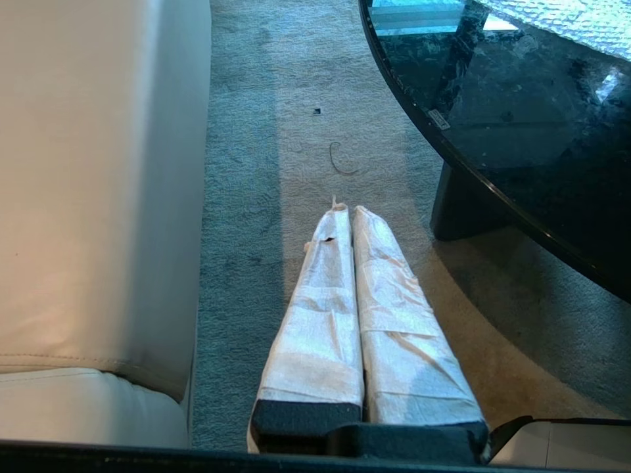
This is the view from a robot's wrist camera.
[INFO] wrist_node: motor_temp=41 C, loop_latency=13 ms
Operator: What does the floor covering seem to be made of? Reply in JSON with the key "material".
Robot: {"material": "carpet fabric"}
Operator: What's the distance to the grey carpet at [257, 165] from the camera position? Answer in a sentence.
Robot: I'd estimate 92.8 cm.
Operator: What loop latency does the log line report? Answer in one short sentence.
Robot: The loop latency is 13 ms.
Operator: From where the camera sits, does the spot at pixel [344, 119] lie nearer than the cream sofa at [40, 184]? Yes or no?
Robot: no
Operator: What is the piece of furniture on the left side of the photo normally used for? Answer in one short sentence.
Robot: It is normally used for sitting on.
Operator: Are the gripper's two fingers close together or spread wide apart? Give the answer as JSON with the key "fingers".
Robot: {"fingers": "close together"}
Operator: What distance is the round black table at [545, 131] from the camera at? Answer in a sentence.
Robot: The depth is 39.9 cm.
